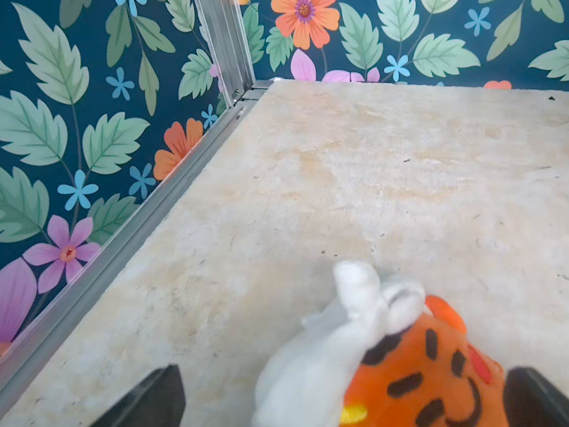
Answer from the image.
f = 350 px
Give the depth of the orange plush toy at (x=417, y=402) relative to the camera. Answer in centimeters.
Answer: 12 cm
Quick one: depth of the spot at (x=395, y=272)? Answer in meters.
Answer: 0.23 m
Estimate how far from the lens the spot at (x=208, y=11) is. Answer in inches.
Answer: 17 in
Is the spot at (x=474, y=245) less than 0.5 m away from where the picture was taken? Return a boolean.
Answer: true
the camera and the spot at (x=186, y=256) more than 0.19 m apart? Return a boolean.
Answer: true
